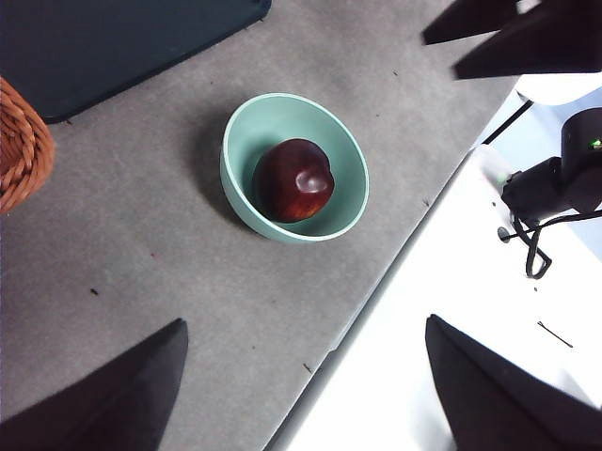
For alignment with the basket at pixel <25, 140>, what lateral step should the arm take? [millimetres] Left 150 mm
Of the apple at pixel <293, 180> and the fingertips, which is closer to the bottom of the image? The fingertips
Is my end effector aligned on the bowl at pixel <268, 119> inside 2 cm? No
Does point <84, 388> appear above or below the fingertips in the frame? Below
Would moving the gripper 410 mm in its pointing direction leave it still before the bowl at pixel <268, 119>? No
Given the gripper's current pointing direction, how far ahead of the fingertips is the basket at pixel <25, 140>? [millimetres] 122 mm
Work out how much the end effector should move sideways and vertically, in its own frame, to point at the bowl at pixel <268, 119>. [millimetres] Left 33 mm / up 31 mm
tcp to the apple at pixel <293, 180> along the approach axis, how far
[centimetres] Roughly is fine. 20 cm
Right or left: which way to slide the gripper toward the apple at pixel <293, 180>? Left
